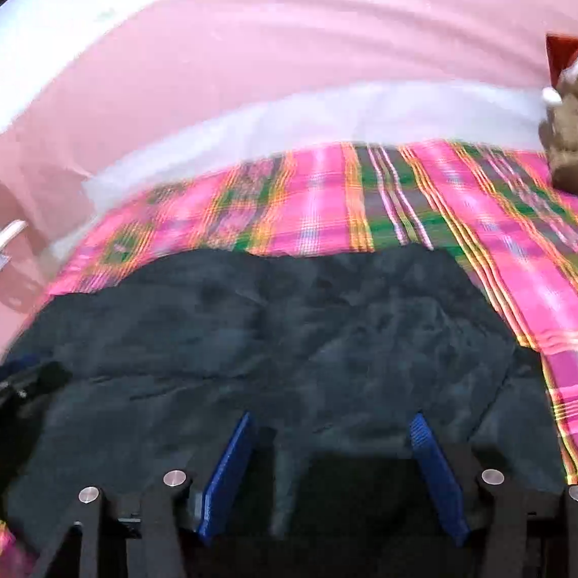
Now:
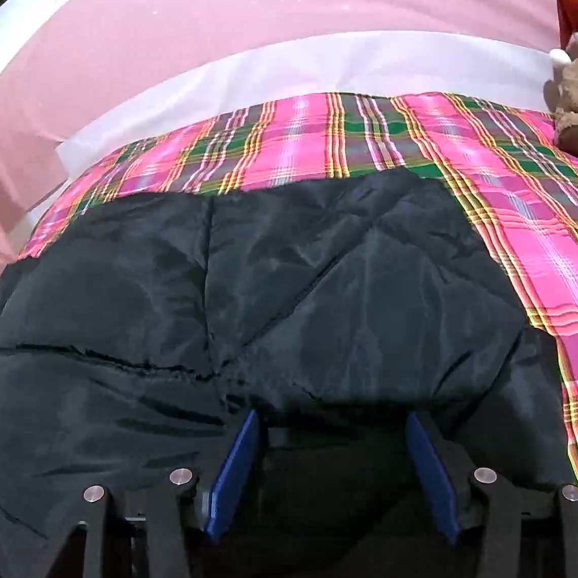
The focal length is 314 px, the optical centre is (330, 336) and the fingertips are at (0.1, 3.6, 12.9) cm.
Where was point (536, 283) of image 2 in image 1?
[525, 314]
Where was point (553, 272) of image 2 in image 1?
[541, 303]
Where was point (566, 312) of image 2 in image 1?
[551, 335]
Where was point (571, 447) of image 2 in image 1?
[558, 441]
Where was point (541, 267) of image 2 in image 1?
[530, 300]
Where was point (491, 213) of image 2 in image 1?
[489, 258]
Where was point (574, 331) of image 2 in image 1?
[558, 350]
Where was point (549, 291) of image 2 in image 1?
[537, 319]
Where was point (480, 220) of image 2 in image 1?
[479, 265]
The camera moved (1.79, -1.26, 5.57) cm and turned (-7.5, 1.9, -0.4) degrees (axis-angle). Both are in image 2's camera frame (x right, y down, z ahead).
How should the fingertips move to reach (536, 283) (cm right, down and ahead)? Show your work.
Match in image 1: (525, 314)
Lens distortion: noticeable, but triangulation still works here
With the camera's turn undone = (525, 314) rotated by (7.5, -1.9, 0.4) degrees = (514, 274)
Parallax in x = 514 - 536 = -22 px
Pixels from centre = 514 - 330 = 184 px
Depth = (focal length · move right - pixels from centre · move ahead) / parallax = (314 · 1.79 - 184 · 5.57) / (-22) = (562.06 - 1024.88) / (-22) = -462.82 / (-22) = 21.0 cm
Right of the camera ≈ 16.6 cm
Down from the camera ≈ -4.2 cm
Offset = (right, down, depth) - fingertips = (16.6, -4.2, 21.0) - (0.1, 3.6, 12.9) = (16.5, -7.8, 8.1) cm
If I closed now, would that point be between the fingertips? no
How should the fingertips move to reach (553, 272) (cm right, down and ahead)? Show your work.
Match in image 1: (541, 303)
Lens distortion: too large to triangulate
Depth by eye ≈ 21.7 cm
Right of the camera ≈ 19.3 cm
Down from the camera ≈ -5.6 cm
Offset = (right, down, depth) - fingertips = (19.3, -5.6, 21.7) - (0.1, 3.6, 12.9) = (19.2, -9.2, 8.8) cm
If I closed now, would that point be between the fingertips? no
